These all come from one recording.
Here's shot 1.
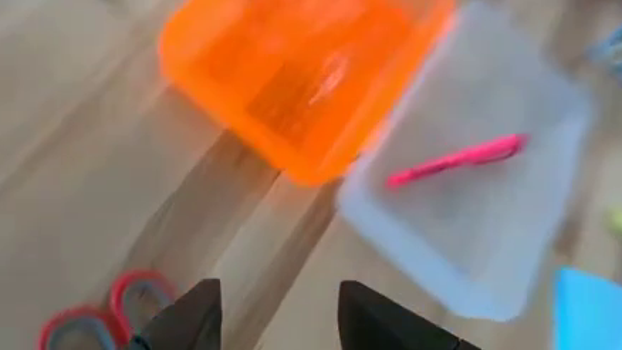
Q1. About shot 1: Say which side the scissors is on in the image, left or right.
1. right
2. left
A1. 2. left

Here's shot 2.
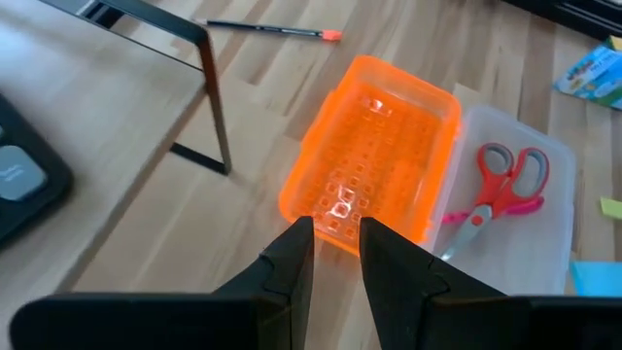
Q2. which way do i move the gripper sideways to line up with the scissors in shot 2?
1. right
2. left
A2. 1. right

